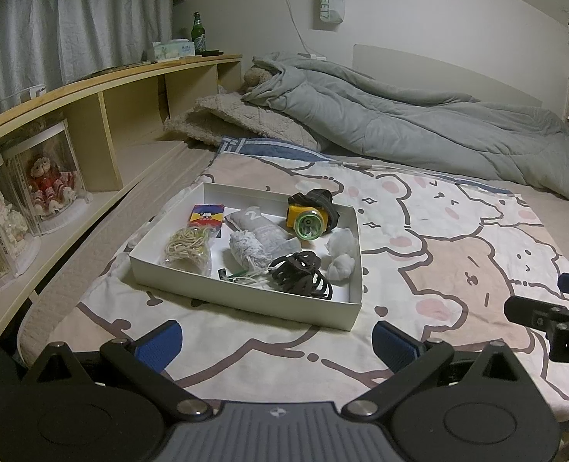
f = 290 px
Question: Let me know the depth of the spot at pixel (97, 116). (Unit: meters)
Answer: About 0.495m

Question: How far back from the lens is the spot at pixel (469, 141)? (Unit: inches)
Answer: About 35.2in

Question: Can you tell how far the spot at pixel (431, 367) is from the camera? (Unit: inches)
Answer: About 2.8in

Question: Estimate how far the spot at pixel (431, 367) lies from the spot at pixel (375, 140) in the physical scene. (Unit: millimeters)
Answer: About 948mm

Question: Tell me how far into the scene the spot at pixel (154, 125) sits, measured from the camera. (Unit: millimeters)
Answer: About 1048mm

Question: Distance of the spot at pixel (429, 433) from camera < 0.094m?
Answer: Yes

